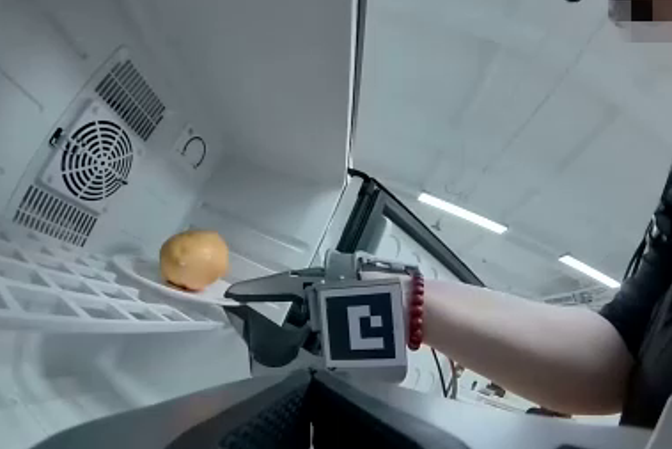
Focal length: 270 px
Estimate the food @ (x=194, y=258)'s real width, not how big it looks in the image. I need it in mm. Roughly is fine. 68 mm, roughly.
